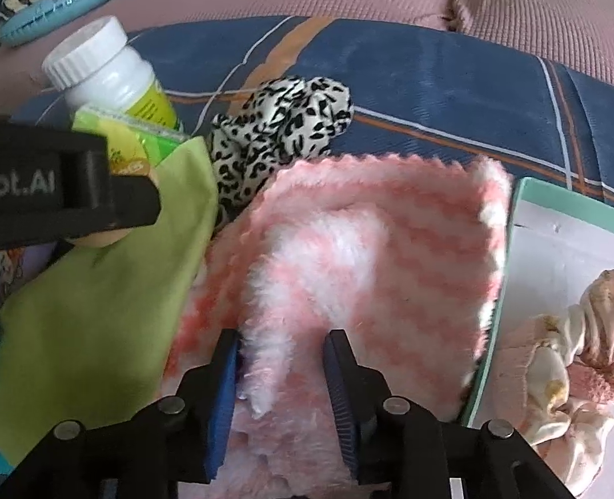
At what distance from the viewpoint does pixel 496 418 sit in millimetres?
94

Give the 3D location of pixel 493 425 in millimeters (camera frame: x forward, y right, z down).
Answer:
(67, 45, 41)

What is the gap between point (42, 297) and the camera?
11.3 centimetres

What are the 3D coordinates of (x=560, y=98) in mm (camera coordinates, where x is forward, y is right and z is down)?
(184, 182, -105)

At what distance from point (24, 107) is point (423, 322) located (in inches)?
18.07

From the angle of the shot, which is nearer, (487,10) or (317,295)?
(317,295)

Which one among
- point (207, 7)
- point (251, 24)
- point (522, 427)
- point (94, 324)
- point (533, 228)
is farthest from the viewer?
point (207, 7)

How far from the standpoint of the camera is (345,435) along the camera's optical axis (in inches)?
3.08

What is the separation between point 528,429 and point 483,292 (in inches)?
1.89

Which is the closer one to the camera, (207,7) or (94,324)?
(94,324)

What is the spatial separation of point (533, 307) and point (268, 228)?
113 mm

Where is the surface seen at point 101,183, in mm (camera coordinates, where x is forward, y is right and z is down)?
(52, -35, -11)

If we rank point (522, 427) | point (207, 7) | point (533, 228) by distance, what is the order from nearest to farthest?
point (522, 427) < point (533, 228) < point (207, 7)

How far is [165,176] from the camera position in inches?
6.10

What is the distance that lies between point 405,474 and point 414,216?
3.79 inches

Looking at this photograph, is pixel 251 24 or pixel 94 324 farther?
pixel 251 24

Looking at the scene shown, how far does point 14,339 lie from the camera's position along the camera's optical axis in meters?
0.101

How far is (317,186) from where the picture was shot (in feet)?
0.451

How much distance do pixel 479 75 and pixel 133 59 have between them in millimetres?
221

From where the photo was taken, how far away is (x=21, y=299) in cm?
11.1

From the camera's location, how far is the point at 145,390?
9.5cm

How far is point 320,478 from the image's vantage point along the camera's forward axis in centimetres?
9.8
